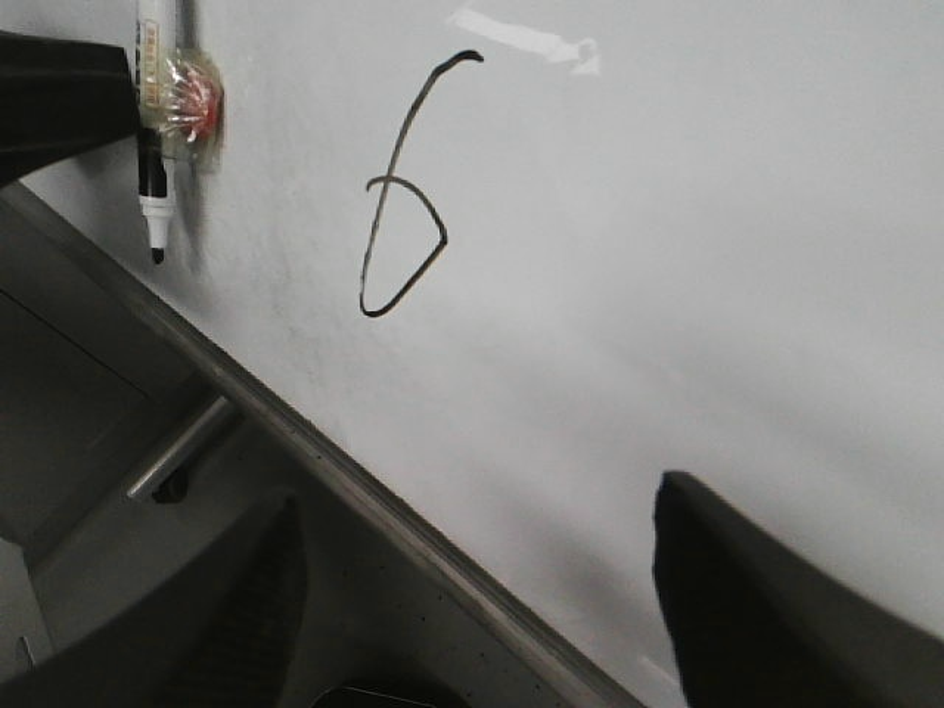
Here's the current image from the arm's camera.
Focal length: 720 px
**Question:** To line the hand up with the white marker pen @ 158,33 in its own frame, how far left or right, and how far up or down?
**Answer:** 12.6 cm left; 8.3 cm up

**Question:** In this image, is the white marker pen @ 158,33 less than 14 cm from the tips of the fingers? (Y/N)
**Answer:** N

